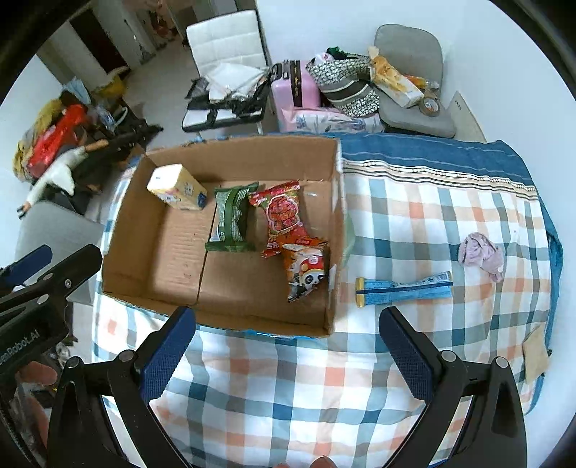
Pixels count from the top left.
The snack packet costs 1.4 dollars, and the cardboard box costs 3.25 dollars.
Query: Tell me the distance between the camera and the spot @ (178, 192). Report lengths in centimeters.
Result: 30.8
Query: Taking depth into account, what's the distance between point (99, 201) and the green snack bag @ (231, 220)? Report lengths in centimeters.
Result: 196.7
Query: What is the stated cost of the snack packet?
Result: The snack packet costs 1.4 dollars.
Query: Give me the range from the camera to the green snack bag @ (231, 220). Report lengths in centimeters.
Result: 31.5
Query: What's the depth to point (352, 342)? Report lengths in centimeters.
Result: 28.9
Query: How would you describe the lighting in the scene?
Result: The scene is brightly and fairly evenly lit.
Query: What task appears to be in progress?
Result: Packing or sorting items with a cardboard box
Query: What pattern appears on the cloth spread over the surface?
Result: A checked plaid pattern
